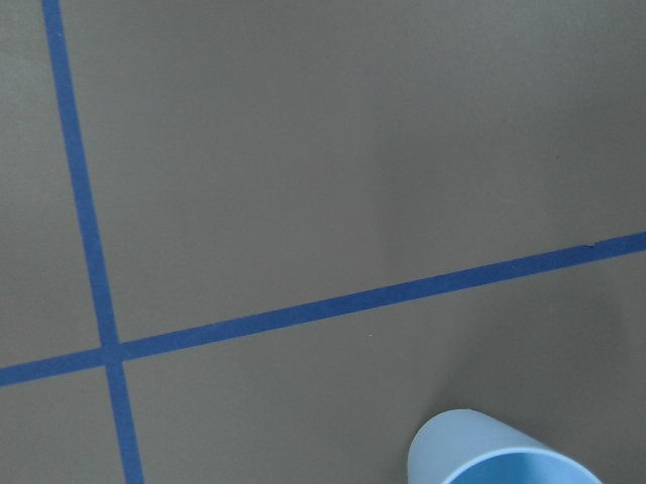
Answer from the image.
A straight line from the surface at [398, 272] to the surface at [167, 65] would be 17.7 cm long.
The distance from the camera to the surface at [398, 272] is 26.0 cm.
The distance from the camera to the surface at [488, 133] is 26.2 cm.
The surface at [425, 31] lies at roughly 26.6 cm from the camera.
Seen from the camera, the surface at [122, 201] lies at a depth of 26.4 cm.
